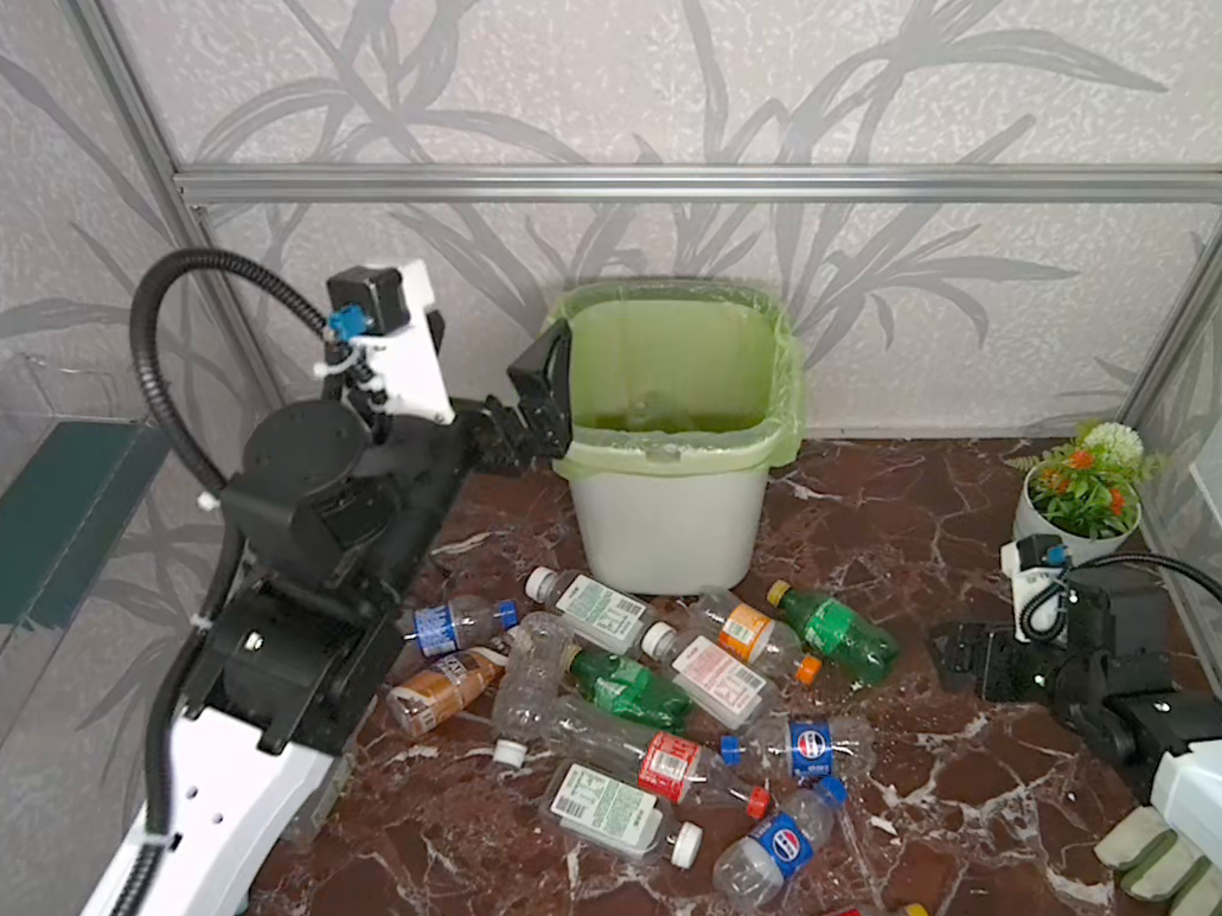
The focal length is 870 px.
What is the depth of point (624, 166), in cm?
97.4
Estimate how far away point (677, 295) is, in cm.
98.2
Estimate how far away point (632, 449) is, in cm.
81.1
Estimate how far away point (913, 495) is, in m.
1.18
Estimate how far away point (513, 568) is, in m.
1.10
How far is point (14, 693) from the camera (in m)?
0.61
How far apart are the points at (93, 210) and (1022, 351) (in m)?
1.10
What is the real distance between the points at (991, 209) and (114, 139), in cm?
95.9
